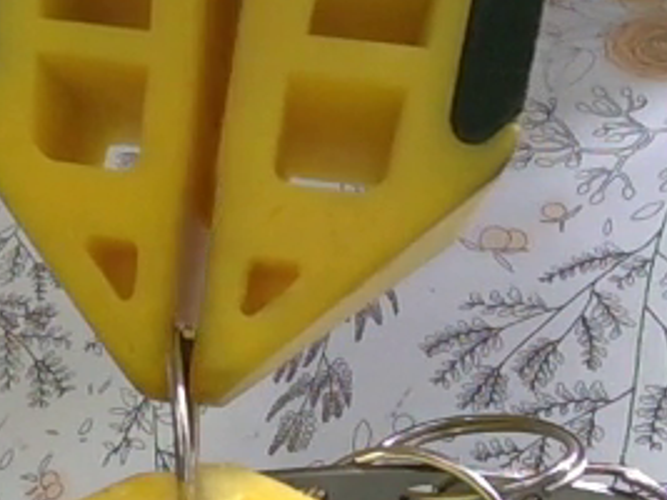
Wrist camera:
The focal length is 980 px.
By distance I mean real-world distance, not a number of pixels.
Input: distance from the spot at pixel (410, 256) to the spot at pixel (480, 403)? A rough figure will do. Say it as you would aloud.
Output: Seven inches
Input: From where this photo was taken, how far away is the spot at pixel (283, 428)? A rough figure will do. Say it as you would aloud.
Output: Ten inches
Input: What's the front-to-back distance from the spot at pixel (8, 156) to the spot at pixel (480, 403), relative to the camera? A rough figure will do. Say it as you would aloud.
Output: Seven inches
